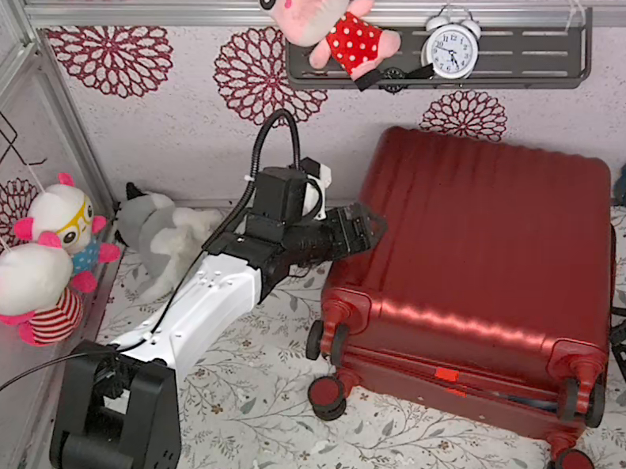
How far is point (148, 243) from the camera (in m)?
1.04
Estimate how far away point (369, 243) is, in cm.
79.0
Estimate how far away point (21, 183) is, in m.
0.97
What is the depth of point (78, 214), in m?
0.96
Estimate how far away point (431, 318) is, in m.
0.78
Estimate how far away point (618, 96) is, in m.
1.10
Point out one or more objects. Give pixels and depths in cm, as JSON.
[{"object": "grey white plush dog", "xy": [149, 224], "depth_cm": 107.6}, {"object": "white twin-bell alarm clock", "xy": [453, 38], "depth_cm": 92.1}, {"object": "pink frog plush toy", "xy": [321, 14], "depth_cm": 84.9}, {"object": "white plush red striped shirt", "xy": [26, 285], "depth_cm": 86.7}, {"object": "white plush with yellow glasses", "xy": [60, 216], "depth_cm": 95.2}]
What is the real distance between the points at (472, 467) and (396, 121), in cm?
64.2
